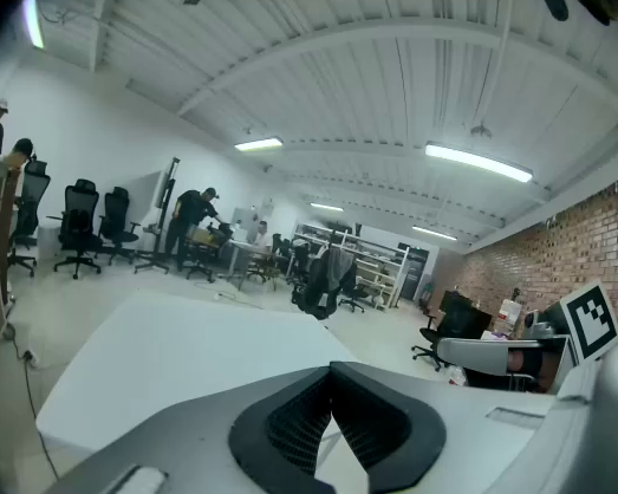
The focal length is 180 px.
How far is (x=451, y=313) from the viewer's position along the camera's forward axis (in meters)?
2.152

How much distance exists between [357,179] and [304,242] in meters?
1.888

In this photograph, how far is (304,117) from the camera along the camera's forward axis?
2361 millimetres

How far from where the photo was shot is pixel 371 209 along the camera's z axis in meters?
4.766

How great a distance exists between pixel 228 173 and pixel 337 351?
4212 mm

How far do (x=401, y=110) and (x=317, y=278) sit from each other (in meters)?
2.098

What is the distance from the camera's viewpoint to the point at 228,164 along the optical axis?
12.095 feet

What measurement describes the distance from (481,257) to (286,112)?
4.588 metres

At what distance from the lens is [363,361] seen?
1745mm

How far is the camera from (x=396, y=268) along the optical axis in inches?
172.11

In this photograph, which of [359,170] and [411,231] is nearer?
[359,170]

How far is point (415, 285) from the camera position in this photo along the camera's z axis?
14.851 ft

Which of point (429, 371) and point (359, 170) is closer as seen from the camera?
point (429, 371)

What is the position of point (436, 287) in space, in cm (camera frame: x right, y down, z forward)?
(359.3, 108.2, 422.2)

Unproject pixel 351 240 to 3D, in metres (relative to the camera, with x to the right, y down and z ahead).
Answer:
(1.164, -0.190, 4.814)

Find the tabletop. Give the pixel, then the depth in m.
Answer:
(176, 353), 0.337 m

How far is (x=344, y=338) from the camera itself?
88.26 inches

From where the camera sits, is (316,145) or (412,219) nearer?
(316,145)
